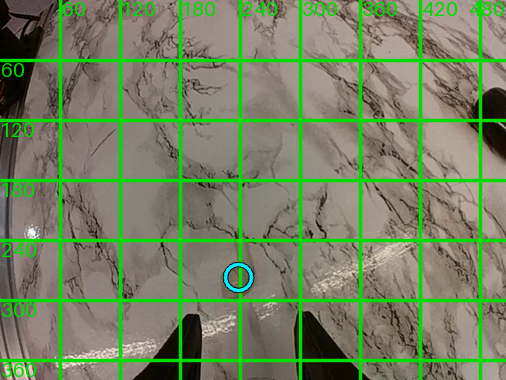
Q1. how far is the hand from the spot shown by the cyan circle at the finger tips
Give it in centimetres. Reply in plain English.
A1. 4.8 cm in a straight line.

